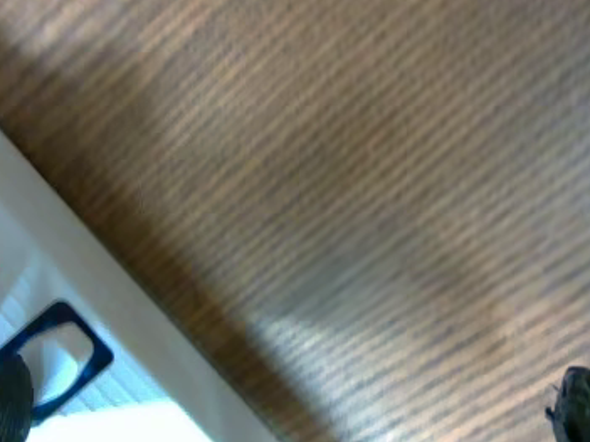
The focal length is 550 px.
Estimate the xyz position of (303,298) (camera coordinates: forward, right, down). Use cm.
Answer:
(11.6, 0.2, 1.6)

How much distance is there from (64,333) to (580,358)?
0.330ft

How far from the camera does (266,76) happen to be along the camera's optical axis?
0.340 feet

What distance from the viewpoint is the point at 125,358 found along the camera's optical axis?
0.103 m

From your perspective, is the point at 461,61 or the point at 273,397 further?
the point at 273,397

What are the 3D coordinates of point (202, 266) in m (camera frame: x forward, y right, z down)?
(0.117, -0.020, 0.010)

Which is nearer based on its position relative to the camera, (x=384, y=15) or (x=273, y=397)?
(x=384, y=15)

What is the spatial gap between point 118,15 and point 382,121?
0.182 feet

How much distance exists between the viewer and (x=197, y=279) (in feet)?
0.386

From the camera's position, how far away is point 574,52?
0.095m

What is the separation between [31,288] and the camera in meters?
0.099

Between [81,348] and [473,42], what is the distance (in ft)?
0.298

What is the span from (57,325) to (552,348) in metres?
0.096

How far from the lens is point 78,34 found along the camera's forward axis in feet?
0.349

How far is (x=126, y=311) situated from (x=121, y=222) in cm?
2.0

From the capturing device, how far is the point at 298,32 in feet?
0.330

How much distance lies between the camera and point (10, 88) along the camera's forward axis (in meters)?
0.111

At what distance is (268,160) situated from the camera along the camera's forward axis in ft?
0.355

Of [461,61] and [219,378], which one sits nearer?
[461,61]

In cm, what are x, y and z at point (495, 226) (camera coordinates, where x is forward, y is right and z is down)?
(10.6, 3.9, 0.1)

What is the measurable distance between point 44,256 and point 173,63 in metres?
0.044
